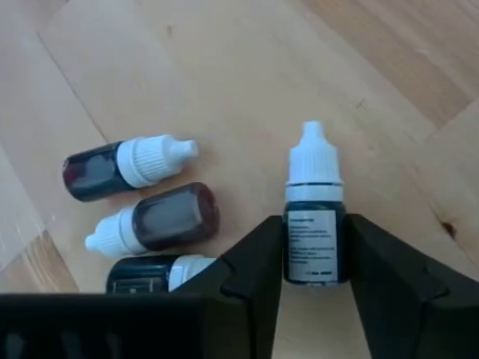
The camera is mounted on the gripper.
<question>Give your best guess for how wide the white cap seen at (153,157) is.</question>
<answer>1.5 centimetres</answer>
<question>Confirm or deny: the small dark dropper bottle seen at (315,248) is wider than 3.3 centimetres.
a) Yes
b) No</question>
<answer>b) No</answer>
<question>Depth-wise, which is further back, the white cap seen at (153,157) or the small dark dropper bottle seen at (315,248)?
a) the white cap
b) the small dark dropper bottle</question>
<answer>a) the white cap</answer>
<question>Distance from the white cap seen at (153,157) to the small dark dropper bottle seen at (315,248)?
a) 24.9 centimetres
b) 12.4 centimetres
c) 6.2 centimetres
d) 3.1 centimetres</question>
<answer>c) 6.2 centimetres</answer>
